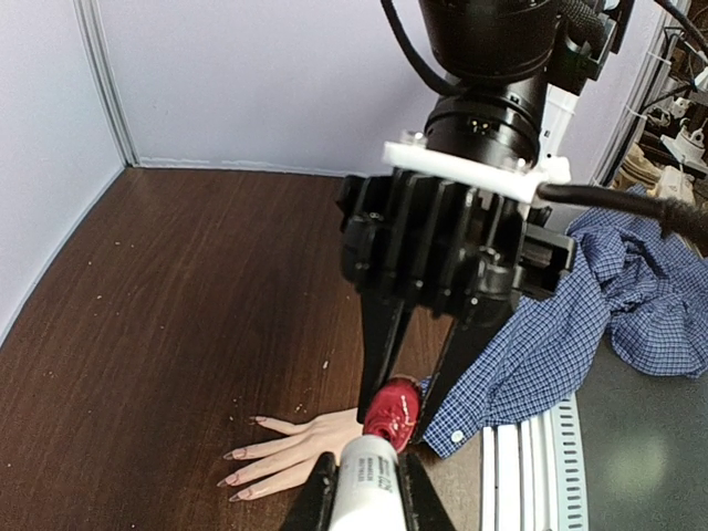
distance the spot at pixel (99, 133) and the spot at pixel (583, 131)
In cm, please. Leave out the unit. Answer: 95.8
Tell me how far into the scene the spot at pixel (498, 153) sits, measured from the camera. In cm, please. Leave out the unit. Answer: 14.6
Check if the spot at pixel (99, 133) is closer to camera than the spot at pixel (127, 38). Return a boolean. Answer: False
Please tell me the depth of the spot at pixel (403, 215) as seen from the camera. In cm, please. Leave out the unit. Answer: 6.5
